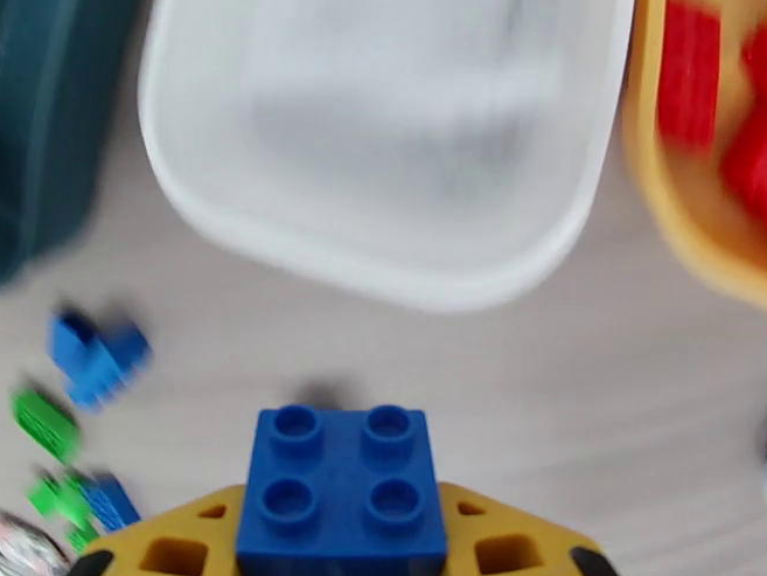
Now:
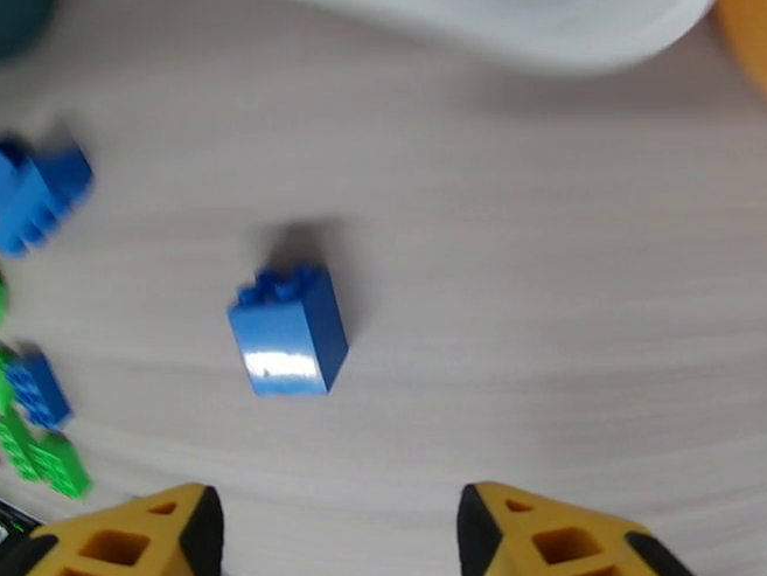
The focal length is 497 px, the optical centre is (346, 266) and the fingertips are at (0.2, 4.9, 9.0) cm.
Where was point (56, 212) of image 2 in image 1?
[122, 376]
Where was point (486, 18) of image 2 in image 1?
[417, 277]
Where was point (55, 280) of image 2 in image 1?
[125, 425]
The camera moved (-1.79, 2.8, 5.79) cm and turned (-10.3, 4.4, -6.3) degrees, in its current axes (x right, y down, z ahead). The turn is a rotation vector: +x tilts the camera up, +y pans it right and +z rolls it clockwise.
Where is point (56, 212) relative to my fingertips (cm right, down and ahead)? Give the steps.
Match in image 1: (122, 376)
Lens distortion: too large to triangulate
Depth ≈ 19.4 cm
Right of the camera ≈ -13.2 cm
Down from the camera ≈ -2.5 cm
From the fingertips = (right, down, depth) - fingertips = (-13.2, -2.5, 19.4) - (0.2, 4.9, 9.0) = (-13.4, -7.4, 10.4) cm
Between the fingers? no
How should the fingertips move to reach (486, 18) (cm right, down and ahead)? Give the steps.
Match in image 1: (417, 277)
Lens distortion: too large to triangulate
Depth ≈ 8.7 cm
Right of the camera ≈ 2.8 cm
Down from the camera ≈ -5.0 cm
From the fingertips = (right, down, depth) - fingertips = (2.8, -5.0, 8.7) - (0.2, 4.9, 9.0) = (2.6, -9.9, -0.3) cm
Between the fingers? no
